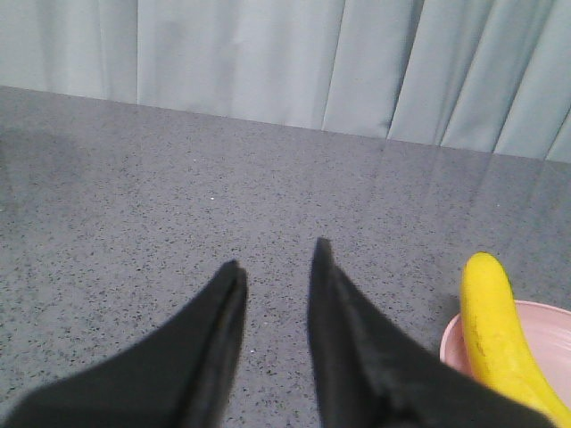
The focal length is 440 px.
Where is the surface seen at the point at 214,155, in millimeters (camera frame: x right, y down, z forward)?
(-102, -55, 620)

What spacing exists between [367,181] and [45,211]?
394 mm

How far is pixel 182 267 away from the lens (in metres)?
0.40

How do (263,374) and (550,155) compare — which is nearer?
(263,374)

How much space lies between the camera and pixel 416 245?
1.591 ft

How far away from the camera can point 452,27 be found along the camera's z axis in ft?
2.22

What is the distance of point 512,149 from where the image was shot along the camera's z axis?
0.78 metres

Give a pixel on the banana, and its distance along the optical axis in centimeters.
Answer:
(491, 322), 31.1 centimeters

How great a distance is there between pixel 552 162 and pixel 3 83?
3.135ft

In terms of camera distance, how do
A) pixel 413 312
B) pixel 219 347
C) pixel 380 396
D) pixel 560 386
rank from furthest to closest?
pixel 413 312
pixel 560 386
pixel 219 347
pixel 380 396

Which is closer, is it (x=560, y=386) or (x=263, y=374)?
(x=263, y=374)

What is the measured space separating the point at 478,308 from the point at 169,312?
0.774 feet

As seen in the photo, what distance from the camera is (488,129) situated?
772mm

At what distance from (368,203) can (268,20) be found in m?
0.34

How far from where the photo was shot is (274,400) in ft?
0.97

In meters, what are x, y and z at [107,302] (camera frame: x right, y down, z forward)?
(-0.143, 0.087, 0.352)

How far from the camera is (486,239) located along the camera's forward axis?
51.6cm

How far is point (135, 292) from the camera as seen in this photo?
1.197 ft
